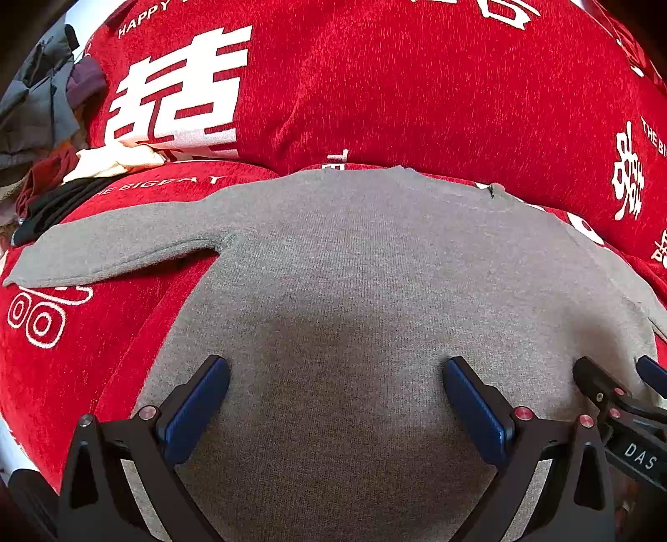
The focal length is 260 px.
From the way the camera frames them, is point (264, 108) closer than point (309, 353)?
No

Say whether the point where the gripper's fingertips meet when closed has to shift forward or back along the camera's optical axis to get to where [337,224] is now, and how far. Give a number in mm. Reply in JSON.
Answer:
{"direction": "forward", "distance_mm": 60}

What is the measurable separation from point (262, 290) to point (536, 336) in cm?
16.3

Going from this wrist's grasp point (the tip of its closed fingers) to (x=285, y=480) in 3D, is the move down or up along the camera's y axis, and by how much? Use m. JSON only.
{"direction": "down", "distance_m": 0.039}

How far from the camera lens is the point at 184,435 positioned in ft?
0.205

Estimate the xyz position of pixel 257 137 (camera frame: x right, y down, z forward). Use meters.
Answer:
(-0.119, -0.224, 0.336)

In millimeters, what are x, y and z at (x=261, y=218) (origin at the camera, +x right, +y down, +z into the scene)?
(-60, -52, 197)

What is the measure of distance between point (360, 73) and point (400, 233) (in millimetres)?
243

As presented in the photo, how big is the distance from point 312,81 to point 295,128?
0.076 meters

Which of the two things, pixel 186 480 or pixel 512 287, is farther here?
pixel 512 287

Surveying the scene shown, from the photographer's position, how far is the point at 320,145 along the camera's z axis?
33.3 centimetres

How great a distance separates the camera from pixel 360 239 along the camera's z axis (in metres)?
0.176

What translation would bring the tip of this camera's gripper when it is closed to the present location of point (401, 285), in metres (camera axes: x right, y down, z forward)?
(0.038, -0.033, 0.011)

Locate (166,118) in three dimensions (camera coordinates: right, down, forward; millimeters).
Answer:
(-293, -285, 304)

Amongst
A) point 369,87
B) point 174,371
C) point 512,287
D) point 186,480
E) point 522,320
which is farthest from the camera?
point 369,87

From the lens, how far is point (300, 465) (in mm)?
78

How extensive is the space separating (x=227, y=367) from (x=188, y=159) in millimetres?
466

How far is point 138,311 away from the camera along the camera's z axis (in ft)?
0.516

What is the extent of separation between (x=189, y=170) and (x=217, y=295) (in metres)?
0.320

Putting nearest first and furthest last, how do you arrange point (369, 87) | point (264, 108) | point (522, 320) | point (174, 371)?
point (174, 371) → point (522, 320) → point (369, 87) → point (264, 108)

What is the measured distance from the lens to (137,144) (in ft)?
1.059

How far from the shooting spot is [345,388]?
101mm

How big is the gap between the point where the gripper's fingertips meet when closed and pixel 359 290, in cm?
3.5

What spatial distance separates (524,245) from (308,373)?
21.7 cm

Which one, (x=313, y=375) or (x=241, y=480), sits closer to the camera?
(x=241, y=480)

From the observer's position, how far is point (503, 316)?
126mm

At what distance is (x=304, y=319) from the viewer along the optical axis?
125mm
